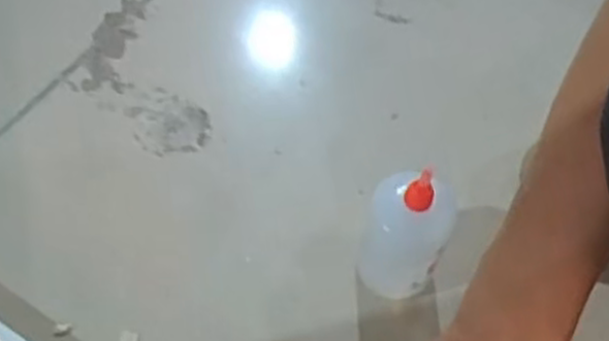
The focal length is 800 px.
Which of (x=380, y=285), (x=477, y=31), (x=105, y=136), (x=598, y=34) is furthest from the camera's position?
(x=477, y=31)

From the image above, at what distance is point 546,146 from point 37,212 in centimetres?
35.6

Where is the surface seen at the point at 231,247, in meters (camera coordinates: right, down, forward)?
(-0.051, 0.054, 0.568)

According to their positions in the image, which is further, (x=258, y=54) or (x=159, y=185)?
(x=258, y=54)

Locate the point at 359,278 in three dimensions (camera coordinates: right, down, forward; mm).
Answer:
(38, 75, 554)

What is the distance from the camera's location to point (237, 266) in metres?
0.562

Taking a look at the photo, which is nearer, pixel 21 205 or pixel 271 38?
pixel 21 205

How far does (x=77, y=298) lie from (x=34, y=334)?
35 millimetres

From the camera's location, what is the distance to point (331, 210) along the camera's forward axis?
1.939ft

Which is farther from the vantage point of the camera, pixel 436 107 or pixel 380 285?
pixel 436 107

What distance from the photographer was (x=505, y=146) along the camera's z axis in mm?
609

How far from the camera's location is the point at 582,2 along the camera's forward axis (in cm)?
69.7

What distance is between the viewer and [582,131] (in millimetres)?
371

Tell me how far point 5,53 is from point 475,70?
1.267 ft

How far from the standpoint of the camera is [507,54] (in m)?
0.663

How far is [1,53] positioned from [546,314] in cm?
49.2

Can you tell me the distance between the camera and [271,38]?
0.658 meters

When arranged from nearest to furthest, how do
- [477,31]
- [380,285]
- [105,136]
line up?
[380,285], [105,136], [477,31]

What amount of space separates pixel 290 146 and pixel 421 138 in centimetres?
10.2

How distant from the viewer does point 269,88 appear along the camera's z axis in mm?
638

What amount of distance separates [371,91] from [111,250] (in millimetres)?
236

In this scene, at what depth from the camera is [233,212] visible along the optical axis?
23.04 inches

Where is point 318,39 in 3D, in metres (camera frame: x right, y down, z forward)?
(0.012, -0.109, 0.664)
